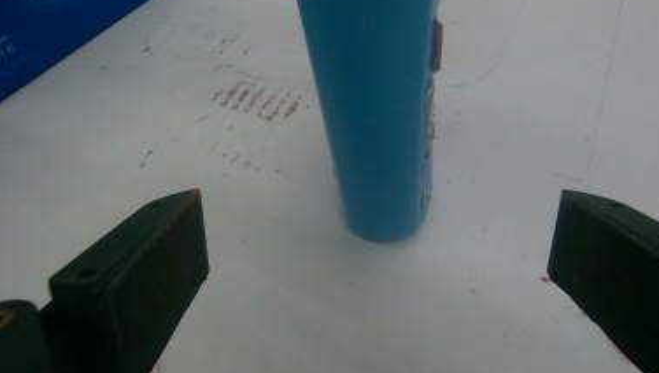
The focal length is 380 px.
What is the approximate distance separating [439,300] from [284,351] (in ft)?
0.304

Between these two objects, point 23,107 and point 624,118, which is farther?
point 23,107

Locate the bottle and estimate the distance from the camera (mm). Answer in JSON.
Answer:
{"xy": [374, 105], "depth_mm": 168}

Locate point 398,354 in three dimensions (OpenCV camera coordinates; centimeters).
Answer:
(3.7, 9.0, 20.4)

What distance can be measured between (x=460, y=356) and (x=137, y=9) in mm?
552

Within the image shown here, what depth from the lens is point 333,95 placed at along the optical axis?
172 mm

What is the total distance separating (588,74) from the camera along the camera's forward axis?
30.1 cm

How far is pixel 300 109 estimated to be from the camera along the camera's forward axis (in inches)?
13.63

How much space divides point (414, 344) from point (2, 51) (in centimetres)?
49.8

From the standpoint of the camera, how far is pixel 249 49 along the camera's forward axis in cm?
41.8

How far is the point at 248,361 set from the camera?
8.55 inches

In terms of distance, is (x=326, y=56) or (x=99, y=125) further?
(x=99, y=125)

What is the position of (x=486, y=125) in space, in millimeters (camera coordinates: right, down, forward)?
(120, -47, 287)

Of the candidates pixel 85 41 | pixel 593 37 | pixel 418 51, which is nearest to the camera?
pixel 418 51

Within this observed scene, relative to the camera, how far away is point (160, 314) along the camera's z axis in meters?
0.074

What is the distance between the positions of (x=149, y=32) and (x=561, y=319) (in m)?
0.510

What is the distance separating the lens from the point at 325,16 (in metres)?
0.143

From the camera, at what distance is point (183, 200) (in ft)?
0.284
